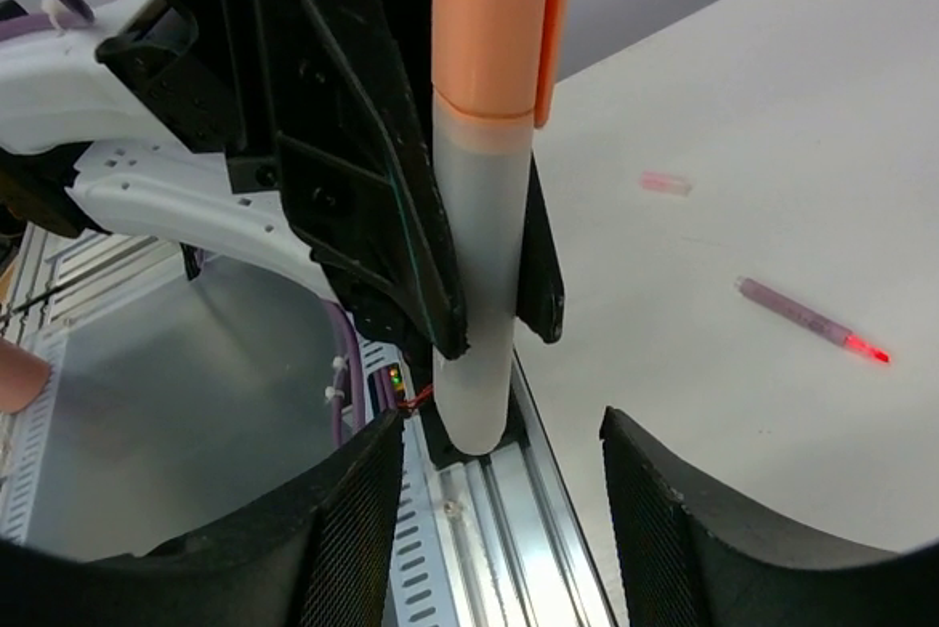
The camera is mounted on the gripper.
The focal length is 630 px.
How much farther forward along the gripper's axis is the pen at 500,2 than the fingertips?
Something like 1.2 centimetres.
